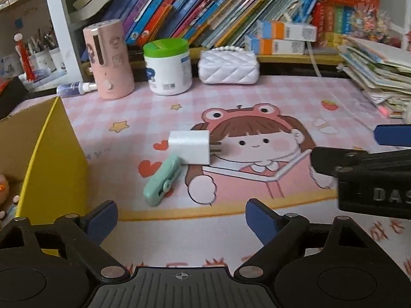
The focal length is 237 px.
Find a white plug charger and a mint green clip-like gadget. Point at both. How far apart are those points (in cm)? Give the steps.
White plug charger: at (190, 147), depth ≈ 30.0 cm
Mint green clip-like gadget: at (162, 181), depth ≈ 27.3 cm
Gap across the image ≈ 5.2 cm
Depth gap = 30.0 - 27.3 = 2.7 cm
Straight-line distance = √(gap across the image² + depth gap²) = √(5.2² + 2.7²) = 5.9 cm
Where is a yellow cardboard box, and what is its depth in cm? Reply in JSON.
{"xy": [55, 168], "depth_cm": 21.2}
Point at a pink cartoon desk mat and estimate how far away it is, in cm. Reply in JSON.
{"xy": [246, 92], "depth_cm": 46.9}
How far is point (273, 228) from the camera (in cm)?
10.5
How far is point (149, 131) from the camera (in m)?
0.394
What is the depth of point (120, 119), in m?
0.432
